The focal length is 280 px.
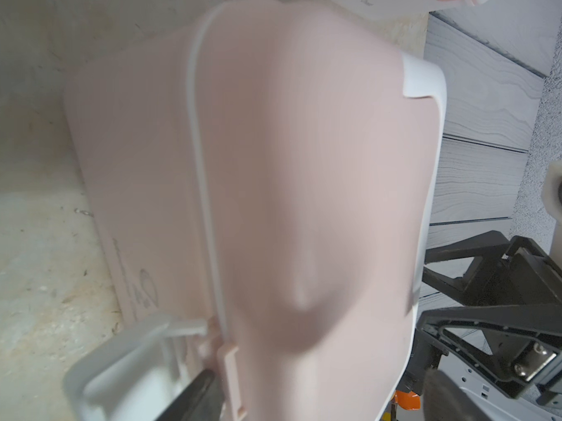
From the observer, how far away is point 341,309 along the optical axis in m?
0.094

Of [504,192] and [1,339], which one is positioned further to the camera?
[504,192]

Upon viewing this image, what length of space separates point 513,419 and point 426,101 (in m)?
0.449

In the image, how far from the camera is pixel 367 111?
0.078 metres

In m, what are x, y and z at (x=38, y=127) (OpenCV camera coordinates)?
(-0.119, -0.038, 0.154)

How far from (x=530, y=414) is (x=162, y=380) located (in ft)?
1.573

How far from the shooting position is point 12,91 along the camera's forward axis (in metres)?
0.146

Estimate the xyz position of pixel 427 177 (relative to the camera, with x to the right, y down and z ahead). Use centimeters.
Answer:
(7.2, -1.5, 12.9)

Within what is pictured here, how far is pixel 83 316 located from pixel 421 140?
0.692 feet

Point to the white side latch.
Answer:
[124, 375]

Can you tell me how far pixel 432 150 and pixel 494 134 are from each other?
0.539m

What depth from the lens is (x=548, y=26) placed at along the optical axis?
0.444m

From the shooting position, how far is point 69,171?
0.545 feet

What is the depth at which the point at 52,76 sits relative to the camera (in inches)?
6.11

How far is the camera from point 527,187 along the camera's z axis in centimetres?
51.1

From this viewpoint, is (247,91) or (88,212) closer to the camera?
(247,91)

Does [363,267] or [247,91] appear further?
[363,267]

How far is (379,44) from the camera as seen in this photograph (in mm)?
78
